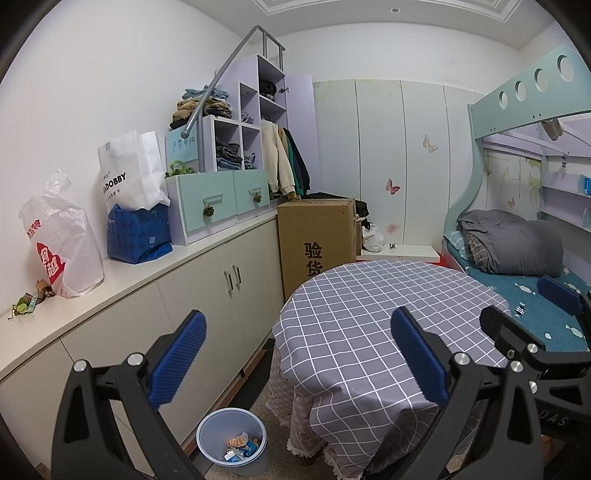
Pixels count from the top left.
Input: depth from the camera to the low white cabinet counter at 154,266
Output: 66.6 cm
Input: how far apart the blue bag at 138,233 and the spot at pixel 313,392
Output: 76.5 cm
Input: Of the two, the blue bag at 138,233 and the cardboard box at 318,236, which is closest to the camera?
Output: The blue bag
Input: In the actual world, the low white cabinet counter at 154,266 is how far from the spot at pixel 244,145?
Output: 105.5 cm
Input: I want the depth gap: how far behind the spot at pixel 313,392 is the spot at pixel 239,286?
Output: 74.1 cm
